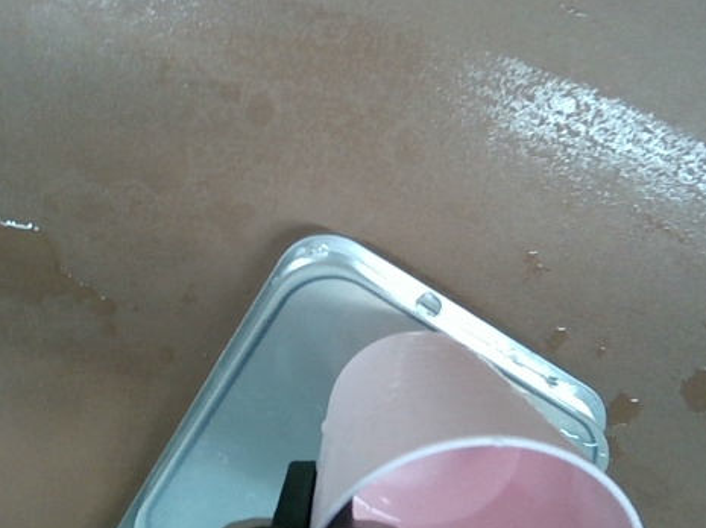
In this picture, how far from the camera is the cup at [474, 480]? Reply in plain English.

From the lens, the cup at [474, 480] is about 19.6 centimeters away.

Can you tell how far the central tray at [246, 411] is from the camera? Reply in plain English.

Relative to the camera, the central tray at [246, 411] sits at a depth of 21.1 centimeters.

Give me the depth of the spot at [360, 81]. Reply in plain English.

The camera is separated from the spot at [360, 81] by 21.9 centimeters.

